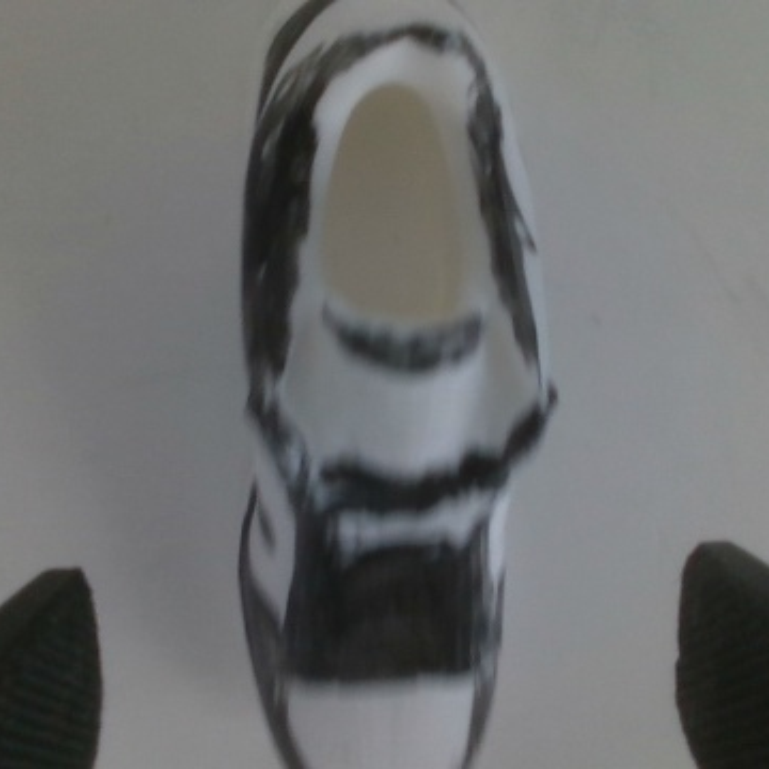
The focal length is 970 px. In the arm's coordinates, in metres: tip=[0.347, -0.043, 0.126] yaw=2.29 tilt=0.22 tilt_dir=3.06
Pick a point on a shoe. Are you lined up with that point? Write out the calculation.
Shoe: at (387, 428)
Where the gripper would land: (345, 512)
Error right in the image ≈ 0.008 m
Error up in the image ≈ 0.015 m
Image right, in the arm's axes = (cos(yaw), sin(yaw)) = (cos(2.29), sin(2.29)) = (-0.659, 0.752)
Image up, in the arm's axes = (-sin(yaw), cos(yaw)) = (-0.752, -0.659)
Move = error right × image right + error up × image up = 0.008 × (-0.659, 0.752) + 0.015 × (-0.752, -0.659) = (-0.017, -0.004) m
New position = tip + move = (0.347, -0.043) + (-0.017, -0.004) = (0.330, -0.047) m
Length of the move = √((-0.017)² + (-0.004)²) = 0.017 m
Lined up (within 0.02 m)? 0.017 < 0.02, so yes
